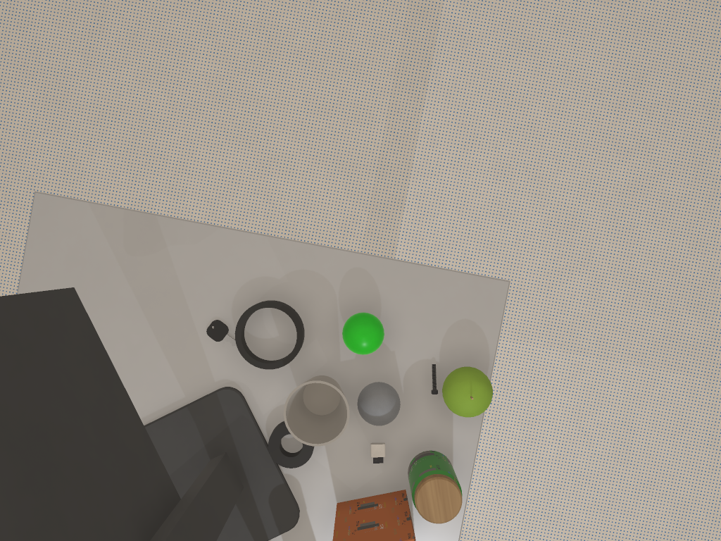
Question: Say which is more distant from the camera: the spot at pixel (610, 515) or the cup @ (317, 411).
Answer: spot at pixel (610, 515)

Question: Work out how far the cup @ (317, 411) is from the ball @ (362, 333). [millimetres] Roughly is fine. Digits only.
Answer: 142

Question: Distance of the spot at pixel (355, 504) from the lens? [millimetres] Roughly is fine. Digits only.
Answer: 882

